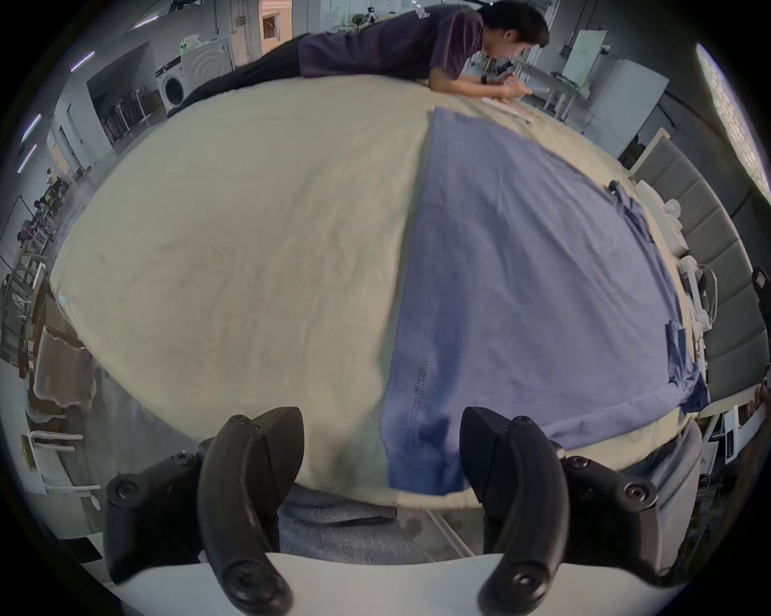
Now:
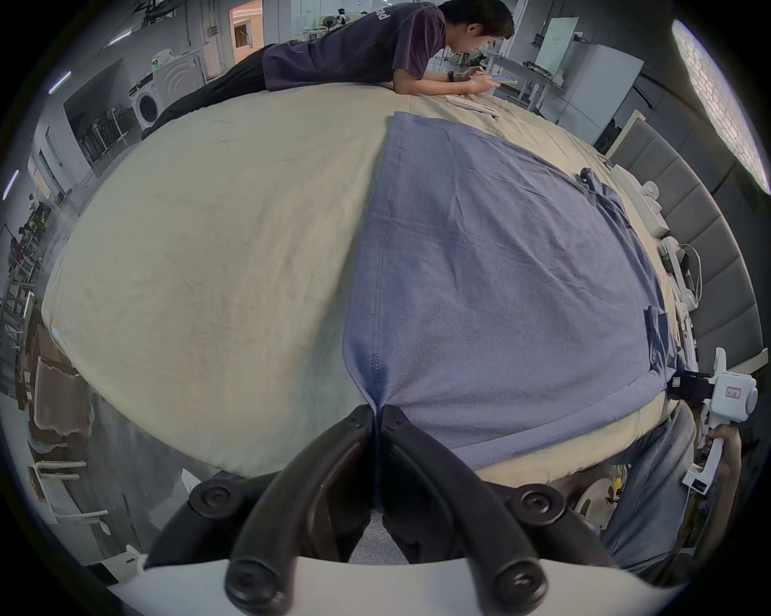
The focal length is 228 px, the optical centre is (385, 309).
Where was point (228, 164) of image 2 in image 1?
[265, 139]
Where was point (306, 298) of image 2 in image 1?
[354, 272]
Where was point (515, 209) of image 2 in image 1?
[556, 210]
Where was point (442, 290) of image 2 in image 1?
[495, 279]
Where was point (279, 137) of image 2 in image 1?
[320, 119]
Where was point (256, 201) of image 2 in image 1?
[298, 174]
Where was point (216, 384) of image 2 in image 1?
[239, 361]
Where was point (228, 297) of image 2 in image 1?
[263, 266]
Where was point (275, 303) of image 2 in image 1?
[318, 276]
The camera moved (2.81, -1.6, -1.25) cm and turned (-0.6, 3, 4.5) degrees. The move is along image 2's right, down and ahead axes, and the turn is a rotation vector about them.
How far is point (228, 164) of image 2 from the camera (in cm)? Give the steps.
Same point in image 1: (265, 139)
Lens distortion: too large to triangulate
Depth ≈ 22.4 cm
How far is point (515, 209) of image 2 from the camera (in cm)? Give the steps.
Same point in image 1: (556, 210)
Lens distortion: too large to triangulate
Depth ≈ 23.4 cm
